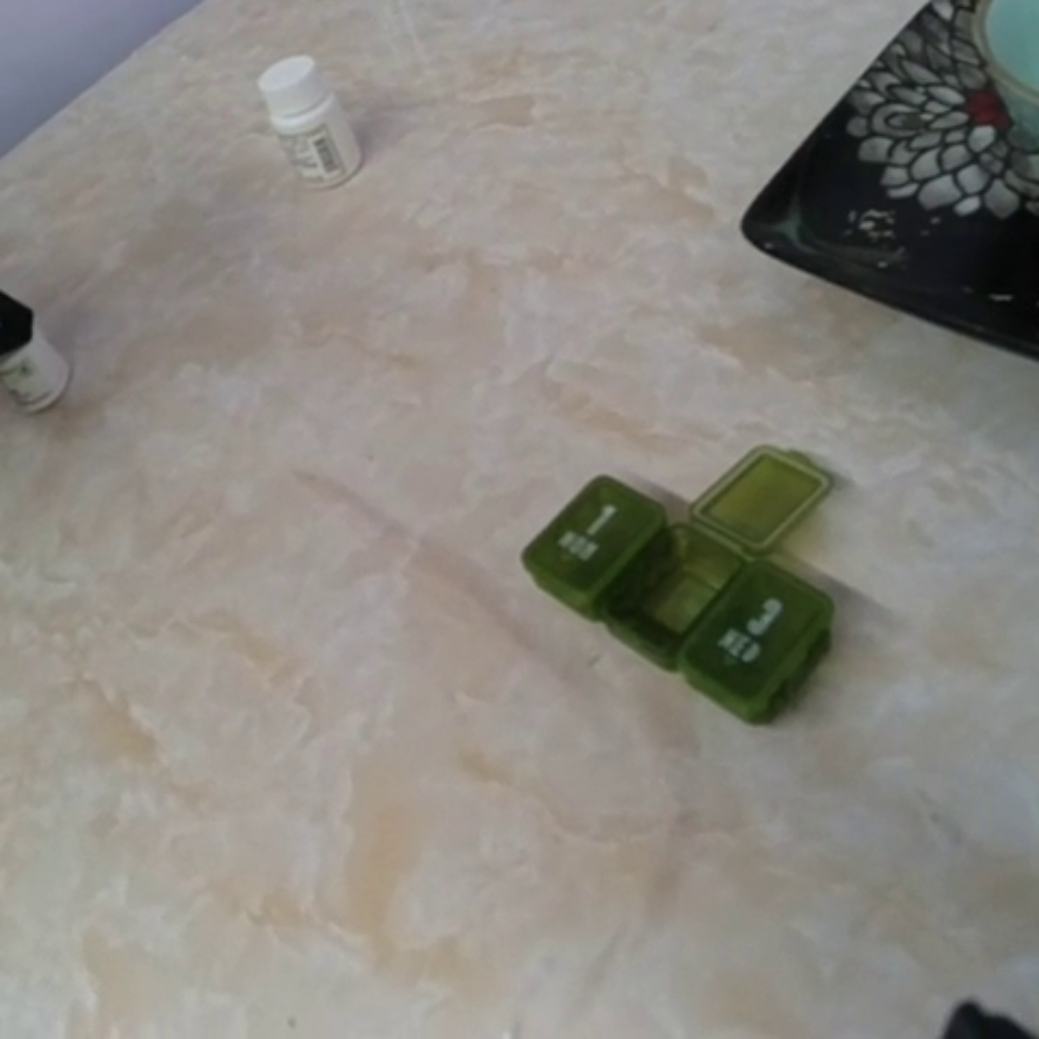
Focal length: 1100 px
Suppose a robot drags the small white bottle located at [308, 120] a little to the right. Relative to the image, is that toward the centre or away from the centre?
Toward the centre
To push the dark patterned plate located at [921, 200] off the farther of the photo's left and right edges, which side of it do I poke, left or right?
Right
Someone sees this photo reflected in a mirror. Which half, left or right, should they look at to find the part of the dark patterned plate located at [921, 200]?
Left
